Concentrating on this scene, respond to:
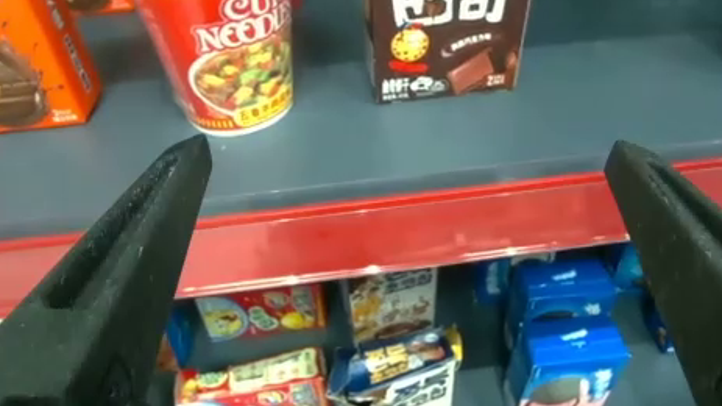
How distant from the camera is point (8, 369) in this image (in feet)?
0.22

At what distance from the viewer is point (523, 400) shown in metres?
0.55

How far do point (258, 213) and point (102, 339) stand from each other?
0.17 metres

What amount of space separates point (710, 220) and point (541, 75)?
0.832 feet

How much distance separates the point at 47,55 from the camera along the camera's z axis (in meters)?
0.27

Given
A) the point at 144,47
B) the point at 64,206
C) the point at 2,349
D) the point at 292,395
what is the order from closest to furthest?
the point at 2,349, the point at 64,206, the point at 144,47, the point at 292,395

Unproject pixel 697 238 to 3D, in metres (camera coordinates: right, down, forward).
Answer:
(0.061, 0.006, 0.091)

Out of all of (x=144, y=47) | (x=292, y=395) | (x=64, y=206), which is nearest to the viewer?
(x=64, y=206)

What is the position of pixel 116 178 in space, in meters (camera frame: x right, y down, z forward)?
(-0.128, -0.013, 0.268)

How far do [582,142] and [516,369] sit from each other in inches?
13.97

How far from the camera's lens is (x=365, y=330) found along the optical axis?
2.018 ft

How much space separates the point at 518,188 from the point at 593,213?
0.145 feet

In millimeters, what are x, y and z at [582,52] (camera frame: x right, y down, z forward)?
(156, -106, 352)

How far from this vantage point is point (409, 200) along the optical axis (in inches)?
9.74

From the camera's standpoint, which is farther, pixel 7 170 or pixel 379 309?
pixel 379 309

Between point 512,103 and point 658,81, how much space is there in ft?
0.33

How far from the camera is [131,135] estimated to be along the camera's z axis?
0.29 meters

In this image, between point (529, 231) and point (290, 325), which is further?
point (290, 325)

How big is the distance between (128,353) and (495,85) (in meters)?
0.28

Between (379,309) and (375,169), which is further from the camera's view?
(379,309)

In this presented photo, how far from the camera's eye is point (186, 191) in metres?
0.11

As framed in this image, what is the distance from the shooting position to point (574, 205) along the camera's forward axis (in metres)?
0.26

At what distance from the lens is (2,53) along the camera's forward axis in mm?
266
